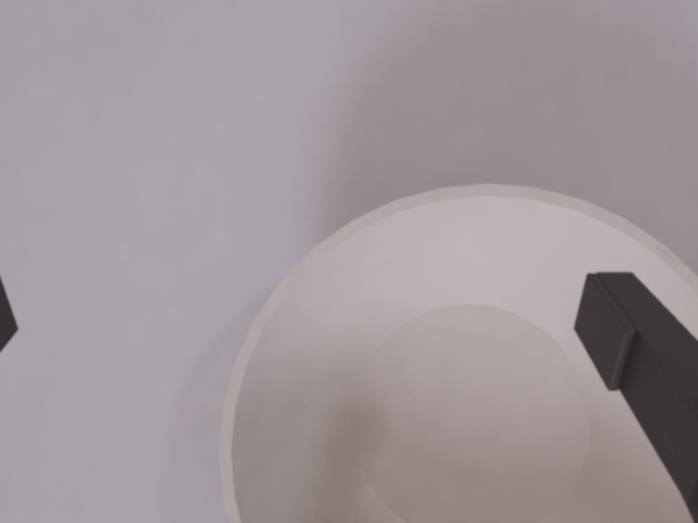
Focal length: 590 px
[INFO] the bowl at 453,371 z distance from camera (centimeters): 17
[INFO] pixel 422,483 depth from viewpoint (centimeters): 17
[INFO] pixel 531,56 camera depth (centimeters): 18
